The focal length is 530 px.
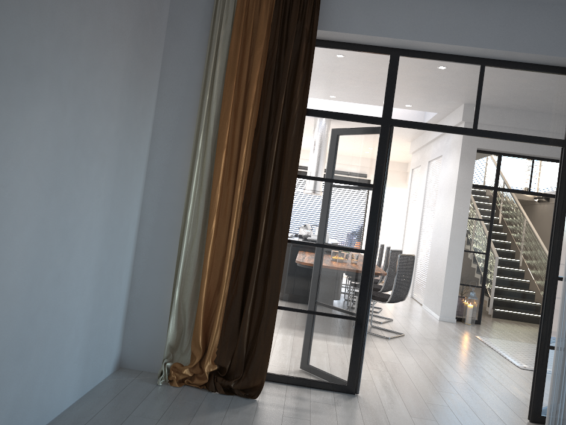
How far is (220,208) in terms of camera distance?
391cm

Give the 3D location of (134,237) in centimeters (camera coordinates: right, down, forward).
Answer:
(-110, 19, 397)

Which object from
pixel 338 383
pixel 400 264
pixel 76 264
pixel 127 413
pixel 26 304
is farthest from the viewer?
pixel 400 264

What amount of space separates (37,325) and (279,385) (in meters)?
2.04

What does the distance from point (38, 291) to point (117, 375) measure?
4.73 ft

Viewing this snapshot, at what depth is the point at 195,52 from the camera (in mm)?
4015

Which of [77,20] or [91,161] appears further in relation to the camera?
[91,161]

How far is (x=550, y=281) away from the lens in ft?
13.4

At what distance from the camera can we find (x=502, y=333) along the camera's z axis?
25.7 feet

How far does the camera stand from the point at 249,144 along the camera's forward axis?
3.93 meters

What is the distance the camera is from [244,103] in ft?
12.9

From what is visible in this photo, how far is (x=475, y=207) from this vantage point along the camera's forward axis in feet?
27.6

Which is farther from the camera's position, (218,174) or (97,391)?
(218,174)

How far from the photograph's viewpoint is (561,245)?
13.4ft

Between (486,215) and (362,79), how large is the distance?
16.6 ft

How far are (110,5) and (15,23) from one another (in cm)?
96

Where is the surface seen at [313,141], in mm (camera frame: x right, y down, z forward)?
(239, -558, 4183)

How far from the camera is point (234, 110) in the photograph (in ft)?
12.9

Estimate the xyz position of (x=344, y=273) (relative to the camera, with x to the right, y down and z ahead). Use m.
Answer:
(0.48, 0.48, 4.16)

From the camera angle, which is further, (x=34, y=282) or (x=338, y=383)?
(x=338, y=383)

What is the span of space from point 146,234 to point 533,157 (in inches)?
262

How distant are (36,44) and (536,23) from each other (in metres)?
3.39

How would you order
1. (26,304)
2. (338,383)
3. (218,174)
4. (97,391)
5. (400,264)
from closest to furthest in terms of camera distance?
1. (26,304)
2. (97,391)
3. (218,174)
4. (338,383)
5. (400,264)
